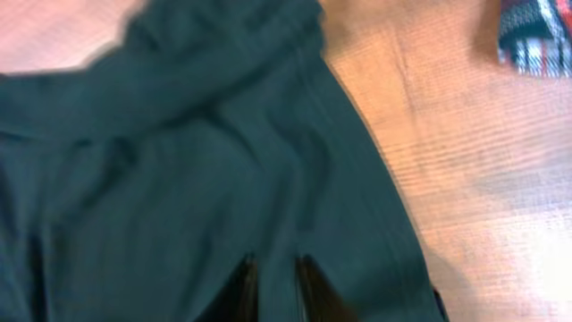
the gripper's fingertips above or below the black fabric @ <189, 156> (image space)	Below.
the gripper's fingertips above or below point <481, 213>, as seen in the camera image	Below.
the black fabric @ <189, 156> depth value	22 centimeters.
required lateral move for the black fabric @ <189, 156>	Left.
